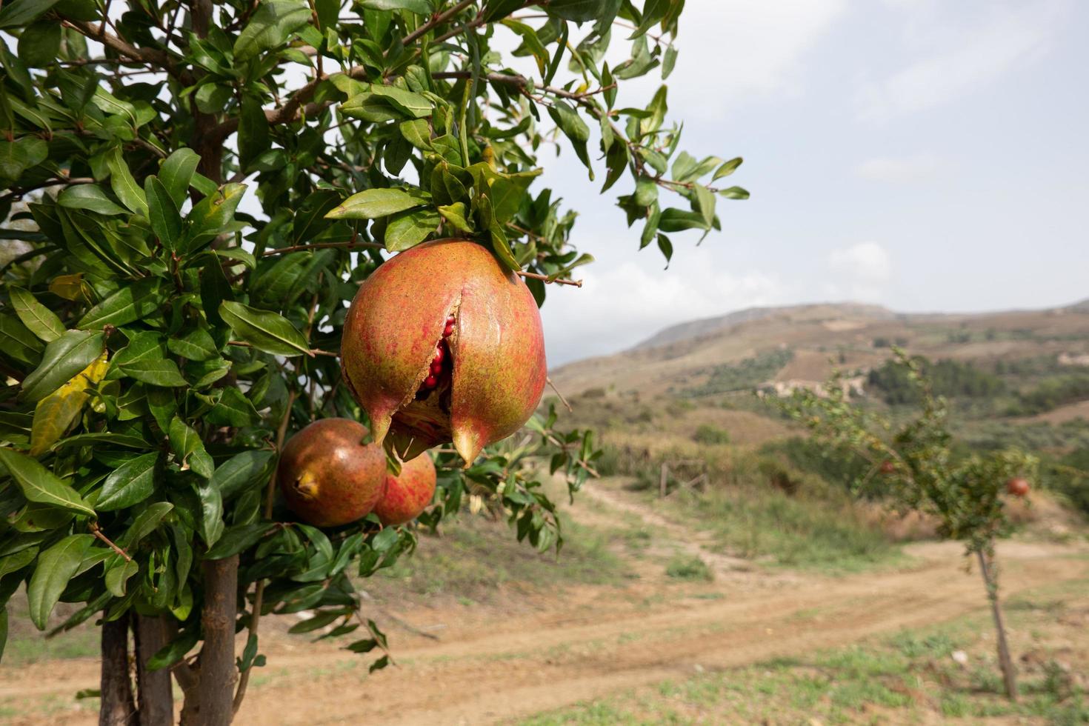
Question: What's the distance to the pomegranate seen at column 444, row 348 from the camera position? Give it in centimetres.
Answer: 44.6 cm

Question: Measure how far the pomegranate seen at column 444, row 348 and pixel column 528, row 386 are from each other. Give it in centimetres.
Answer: 4.8 cm

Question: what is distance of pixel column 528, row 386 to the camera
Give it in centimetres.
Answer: 44.6 cm

